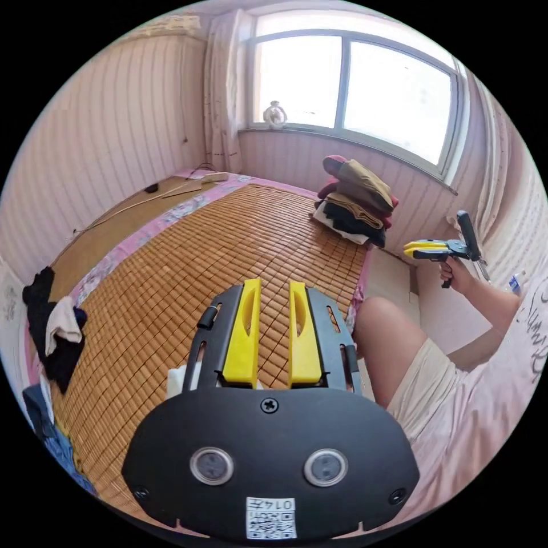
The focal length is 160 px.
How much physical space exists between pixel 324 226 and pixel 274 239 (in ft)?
0.836

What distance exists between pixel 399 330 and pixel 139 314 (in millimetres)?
732

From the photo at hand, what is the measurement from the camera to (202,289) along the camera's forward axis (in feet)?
1.516

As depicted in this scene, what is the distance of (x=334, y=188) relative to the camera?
57.6 cm

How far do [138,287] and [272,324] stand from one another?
1.594 feet

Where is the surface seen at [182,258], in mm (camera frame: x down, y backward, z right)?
(-77, -536, -349)

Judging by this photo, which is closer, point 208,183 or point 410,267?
point 208,183

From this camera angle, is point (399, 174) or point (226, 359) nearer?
point (226, 359)

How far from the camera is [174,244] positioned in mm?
589

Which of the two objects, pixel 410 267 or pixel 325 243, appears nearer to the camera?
pixel 325 243

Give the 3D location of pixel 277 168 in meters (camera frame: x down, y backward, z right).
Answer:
(-1.167, -1.449, 0.010)

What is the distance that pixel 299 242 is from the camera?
0.616 metres

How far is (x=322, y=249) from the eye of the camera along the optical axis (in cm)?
59.7

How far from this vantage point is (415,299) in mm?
1065

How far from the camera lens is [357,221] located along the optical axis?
0.537m

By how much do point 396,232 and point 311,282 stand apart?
4.395 feet

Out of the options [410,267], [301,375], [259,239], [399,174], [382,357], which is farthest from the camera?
[410,267]

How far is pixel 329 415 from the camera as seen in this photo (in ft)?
0.137

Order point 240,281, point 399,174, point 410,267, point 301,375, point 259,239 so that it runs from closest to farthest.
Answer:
point 301,375 < point 240,281 < point 259,239 < point 399,174 < point 410,267

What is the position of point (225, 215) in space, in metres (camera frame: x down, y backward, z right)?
(-0.315, -0.732, -0.248)

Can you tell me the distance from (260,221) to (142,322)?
0.609m

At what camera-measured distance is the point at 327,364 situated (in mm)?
65

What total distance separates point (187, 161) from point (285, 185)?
1.351 m
